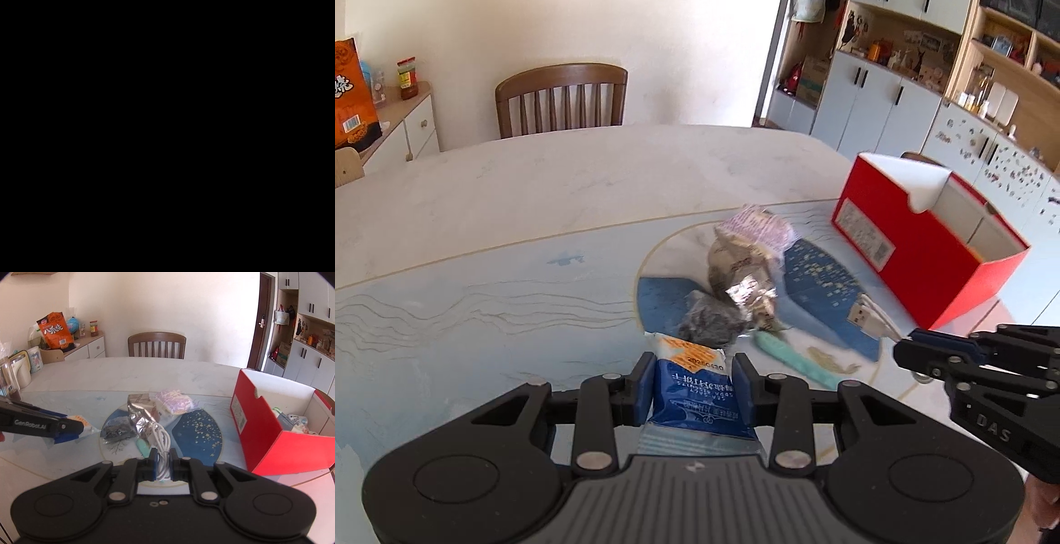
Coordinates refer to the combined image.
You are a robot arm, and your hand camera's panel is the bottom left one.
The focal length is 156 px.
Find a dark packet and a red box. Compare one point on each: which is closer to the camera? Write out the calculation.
Dark packet: at (117, 431), depth ≈ 27.7 cm
Red box: at (262, 431), depth ≈ 20.7 cm
Depths: 20.7 < 27.7
Closer: red box
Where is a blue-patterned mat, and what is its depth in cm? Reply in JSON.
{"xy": [199, 431], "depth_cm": 31.0}
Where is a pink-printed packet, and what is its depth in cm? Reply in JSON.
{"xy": [176, 402], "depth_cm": 32.2}
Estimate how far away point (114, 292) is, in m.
0.914
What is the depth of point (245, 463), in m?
0.245
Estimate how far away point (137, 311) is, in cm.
103.1
